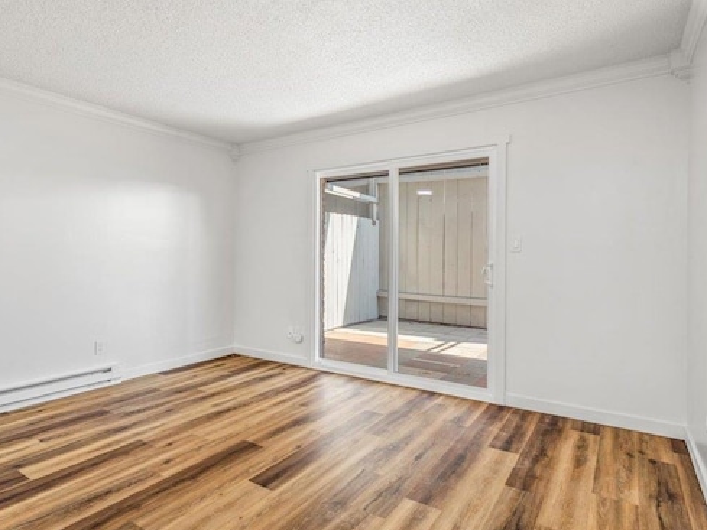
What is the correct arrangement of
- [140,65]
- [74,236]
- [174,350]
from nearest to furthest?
[140,65]
[74,236]
[174,350]

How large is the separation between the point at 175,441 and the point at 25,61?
9.29ft

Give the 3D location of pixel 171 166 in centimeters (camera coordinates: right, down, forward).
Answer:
(-198, -106, 455)

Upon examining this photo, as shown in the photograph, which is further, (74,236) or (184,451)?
(74,236)

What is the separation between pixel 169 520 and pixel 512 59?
135 inches

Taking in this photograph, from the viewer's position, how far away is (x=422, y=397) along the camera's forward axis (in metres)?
3.80

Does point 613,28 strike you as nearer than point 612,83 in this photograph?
Yes

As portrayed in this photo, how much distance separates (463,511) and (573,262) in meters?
2.07

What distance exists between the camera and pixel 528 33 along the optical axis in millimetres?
2683

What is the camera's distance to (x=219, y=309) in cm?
512

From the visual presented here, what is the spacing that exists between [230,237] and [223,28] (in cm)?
304

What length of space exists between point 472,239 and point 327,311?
6.12 ft

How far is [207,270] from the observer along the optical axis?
4965mm

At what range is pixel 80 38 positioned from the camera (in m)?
2.59

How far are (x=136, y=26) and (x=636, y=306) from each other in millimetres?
3753

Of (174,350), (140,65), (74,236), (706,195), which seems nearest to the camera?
(706,195)

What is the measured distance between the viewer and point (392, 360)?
4272 millimetres

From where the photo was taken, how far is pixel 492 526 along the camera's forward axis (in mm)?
2016

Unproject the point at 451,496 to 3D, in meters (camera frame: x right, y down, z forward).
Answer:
(0.50, 1.18, 2.25)

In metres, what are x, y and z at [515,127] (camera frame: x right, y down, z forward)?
(1.31, -1.12, 3.60)

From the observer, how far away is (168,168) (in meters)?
4.52

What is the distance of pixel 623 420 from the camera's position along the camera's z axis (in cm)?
318

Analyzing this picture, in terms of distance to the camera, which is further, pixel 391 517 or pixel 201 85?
pixel 201 85
